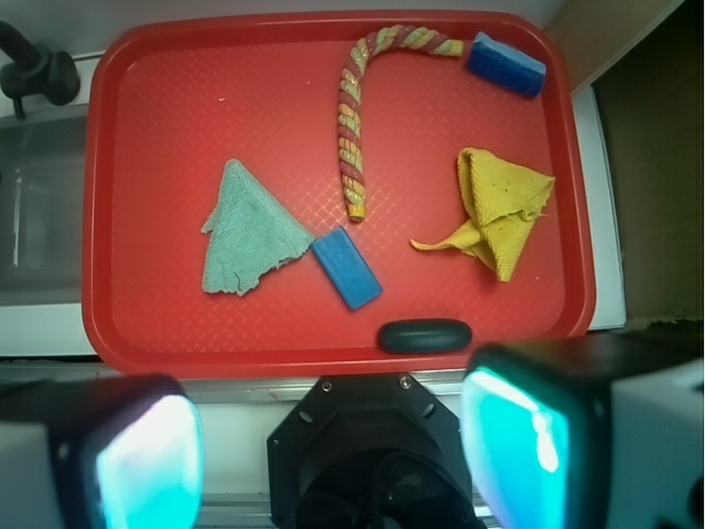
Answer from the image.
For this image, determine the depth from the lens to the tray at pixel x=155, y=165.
29.5 centimeters or so.

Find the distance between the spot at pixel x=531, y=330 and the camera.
About 29.1 centimeters from the camera.

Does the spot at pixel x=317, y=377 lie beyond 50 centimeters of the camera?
nope

